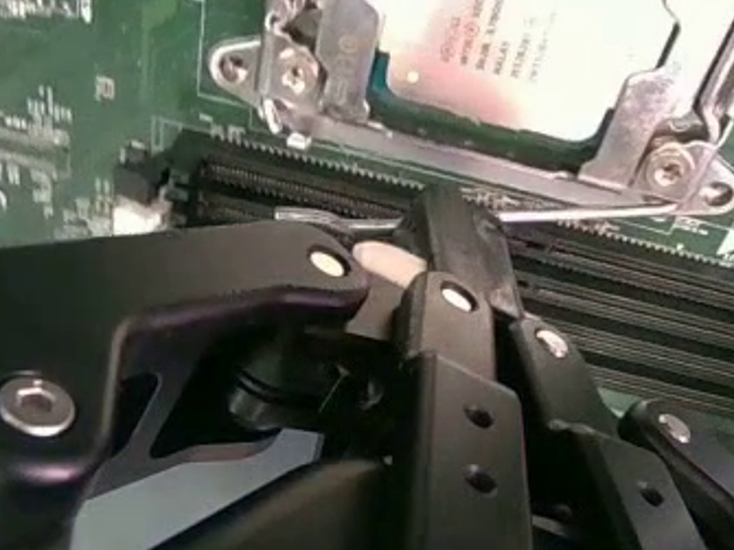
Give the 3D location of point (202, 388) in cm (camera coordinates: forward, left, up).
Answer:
(10.6, 2.0, -1.4)

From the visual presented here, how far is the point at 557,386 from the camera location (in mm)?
114

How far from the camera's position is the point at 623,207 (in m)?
0.169

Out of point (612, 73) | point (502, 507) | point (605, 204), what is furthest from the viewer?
point (605, 204)

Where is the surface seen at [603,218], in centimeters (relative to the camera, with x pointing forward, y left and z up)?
(17.3, -4.7, 1.1)

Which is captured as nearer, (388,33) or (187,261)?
(187,261)

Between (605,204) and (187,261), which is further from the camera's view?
(605,204)

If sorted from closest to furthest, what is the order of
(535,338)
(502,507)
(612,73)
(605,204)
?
(502,507) < (535,338) < (612,73) < (605,204)

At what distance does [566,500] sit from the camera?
9.8 centimetres

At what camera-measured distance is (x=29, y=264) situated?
8.5 centimetres

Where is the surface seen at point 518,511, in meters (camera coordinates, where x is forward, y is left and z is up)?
(0.080, -0.014, -0.022)

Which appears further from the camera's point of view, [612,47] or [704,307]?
[704,307]

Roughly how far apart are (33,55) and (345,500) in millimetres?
127

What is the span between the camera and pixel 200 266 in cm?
9.8

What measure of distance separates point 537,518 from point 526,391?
0.022 m

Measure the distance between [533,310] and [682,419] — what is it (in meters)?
0.070

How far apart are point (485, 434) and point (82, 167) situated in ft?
0.422

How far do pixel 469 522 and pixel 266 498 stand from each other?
0.019 metres

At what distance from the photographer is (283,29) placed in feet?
0.508

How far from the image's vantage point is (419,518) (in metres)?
0.074

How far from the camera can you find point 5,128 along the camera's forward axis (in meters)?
0.184

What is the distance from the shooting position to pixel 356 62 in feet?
0.502

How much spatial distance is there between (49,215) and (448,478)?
0.476ft
